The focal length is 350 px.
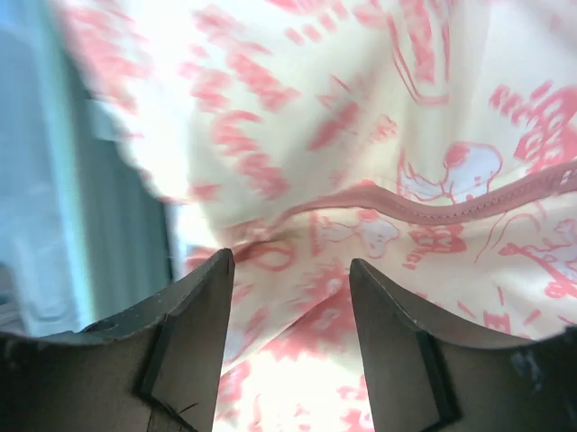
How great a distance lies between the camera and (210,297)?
112mm

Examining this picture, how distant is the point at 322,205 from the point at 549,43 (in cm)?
11.6

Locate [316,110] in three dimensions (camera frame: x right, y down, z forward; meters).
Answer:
(0.010, -0.046, 0.147)

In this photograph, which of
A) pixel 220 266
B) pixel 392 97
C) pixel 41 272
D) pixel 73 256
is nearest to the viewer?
pixel 220 266

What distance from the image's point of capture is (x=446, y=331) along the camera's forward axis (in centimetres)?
7.2

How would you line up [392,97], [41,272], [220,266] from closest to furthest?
[220,266], [392,97], [41,272]

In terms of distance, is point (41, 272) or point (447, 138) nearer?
point (447, 138)

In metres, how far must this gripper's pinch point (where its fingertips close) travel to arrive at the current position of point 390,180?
0.066

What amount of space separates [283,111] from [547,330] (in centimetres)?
14.6

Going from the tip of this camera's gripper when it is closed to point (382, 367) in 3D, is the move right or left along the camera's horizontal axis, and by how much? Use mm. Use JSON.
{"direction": "right", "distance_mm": 26}

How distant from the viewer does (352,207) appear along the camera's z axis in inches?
6.58

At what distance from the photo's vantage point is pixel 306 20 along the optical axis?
0.140m

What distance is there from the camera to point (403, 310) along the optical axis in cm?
8.7

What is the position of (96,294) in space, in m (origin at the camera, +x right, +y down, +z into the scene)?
(-0.117, 0.045, 0.211)

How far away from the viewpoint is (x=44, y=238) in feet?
1.108

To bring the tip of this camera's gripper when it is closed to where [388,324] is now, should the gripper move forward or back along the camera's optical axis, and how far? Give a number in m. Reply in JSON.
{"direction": "back", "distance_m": 0.061}

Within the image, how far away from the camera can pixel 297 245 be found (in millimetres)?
168

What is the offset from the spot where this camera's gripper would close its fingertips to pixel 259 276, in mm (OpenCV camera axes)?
(-13, 7, 14)

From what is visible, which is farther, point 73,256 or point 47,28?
point 73,256

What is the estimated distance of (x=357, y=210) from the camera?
169mm

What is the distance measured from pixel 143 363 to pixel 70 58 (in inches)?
7.14

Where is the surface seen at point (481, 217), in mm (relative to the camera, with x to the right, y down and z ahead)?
(88, -1, 163)

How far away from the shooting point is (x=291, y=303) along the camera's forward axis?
0.161 m

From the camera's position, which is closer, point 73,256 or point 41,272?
point 73,256

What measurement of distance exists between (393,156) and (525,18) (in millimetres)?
75

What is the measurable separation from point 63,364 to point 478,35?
17.6 cm

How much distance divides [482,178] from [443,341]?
0.405 ft
